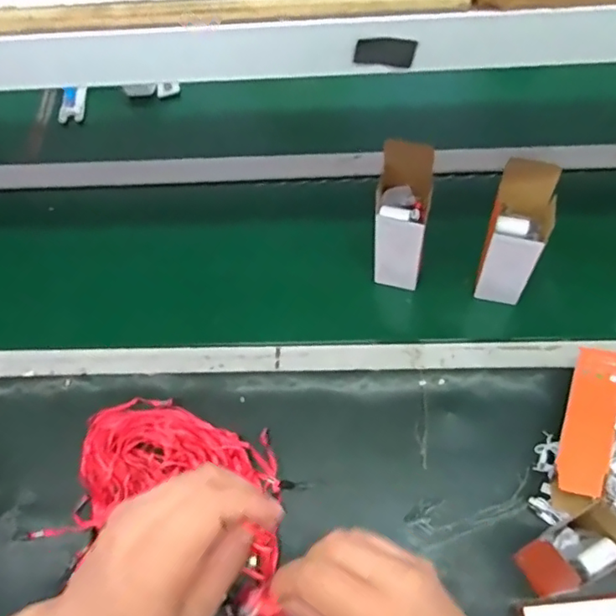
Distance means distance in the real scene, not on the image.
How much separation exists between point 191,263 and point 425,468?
572mm

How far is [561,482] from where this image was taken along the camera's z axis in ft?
2.005

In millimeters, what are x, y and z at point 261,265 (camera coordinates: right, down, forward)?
(-80, -74, 1007)

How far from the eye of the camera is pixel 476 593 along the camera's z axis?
0.671 meters

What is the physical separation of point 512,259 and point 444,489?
31.5cm

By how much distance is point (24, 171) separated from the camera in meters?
1.080

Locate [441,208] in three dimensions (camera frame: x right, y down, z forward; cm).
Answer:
(20.6, -15.3, 86.5)

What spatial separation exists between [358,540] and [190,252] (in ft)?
2.665

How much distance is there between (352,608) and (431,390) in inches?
20.20

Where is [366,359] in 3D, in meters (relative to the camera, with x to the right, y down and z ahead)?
(0.086, 0.075, 0.816)

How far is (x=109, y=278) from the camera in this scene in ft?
3.597

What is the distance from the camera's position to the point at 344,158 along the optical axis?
0.973 metres

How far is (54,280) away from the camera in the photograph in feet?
3.723

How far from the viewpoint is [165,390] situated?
0.842 metres

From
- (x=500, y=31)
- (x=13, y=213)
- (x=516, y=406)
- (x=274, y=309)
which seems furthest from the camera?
(x=13, y=213)

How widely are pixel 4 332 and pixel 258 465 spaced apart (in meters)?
0.713

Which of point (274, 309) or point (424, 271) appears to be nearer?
point (424, 271)

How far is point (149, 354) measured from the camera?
879mm

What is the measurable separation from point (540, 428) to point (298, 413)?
33.2cm

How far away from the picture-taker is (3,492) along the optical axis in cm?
82.6

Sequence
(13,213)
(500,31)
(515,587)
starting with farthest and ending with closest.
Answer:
1. (13,213)
2. (515,587)
3. (500,31)

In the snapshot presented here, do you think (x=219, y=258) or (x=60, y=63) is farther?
(x=219, y=258)
